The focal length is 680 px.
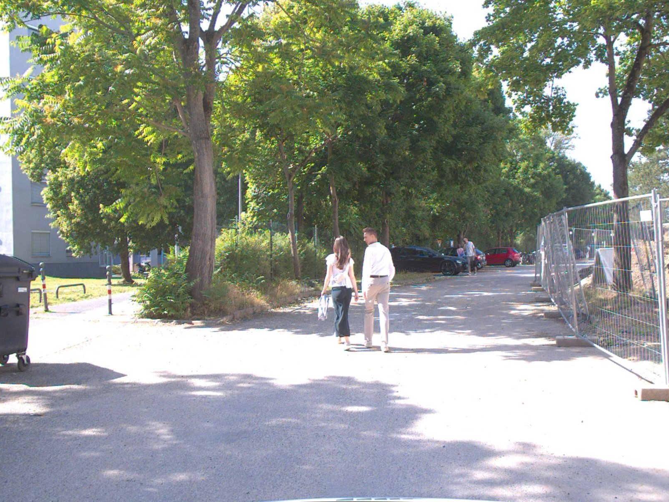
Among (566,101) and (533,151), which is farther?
(533,151)

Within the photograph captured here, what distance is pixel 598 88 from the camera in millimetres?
18509

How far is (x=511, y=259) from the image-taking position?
5104 centimetres

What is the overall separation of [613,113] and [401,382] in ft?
31.2

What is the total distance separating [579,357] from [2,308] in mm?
7469

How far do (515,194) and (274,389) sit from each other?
56697 millimetres

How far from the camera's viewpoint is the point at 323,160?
2757cm

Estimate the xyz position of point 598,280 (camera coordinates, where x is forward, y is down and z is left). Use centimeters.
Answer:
(1643, 69, -648)

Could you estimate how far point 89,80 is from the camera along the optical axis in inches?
519

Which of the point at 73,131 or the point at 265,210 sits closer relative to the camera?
the point at 73,131

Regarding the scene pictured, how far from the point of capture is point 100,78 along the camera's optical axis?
1341 cm

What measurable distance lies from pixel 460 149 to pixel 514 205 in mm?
36286

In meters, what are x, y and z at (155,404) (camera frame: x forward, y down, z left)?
(6.68, 1.44, 1.76)

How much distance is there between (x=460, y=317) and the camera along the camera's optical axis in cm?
1404

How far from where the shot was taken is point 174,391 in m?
7.43

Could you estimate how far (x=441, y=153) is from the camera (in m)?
26.8

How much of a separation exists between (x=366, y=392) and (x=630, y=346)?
15.0 ft

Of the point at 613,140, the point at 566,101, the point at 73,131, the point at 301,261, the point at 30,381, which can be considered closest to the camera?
the point at 30,381

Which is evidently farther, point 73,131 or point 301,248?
point 301,248

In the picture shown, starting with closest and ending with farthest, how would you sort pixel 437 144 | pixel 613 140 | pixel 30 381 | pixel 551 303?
pixel 30 381 → pixel 613 140 → pixel 551 303 → pixel 437 144

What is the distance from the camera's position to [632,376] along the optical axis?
7789 millimetres

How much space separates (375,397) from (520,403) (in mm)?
1459

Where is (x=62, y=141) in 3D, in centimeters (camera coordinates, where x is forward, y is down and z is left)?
(1358, -209, 540)
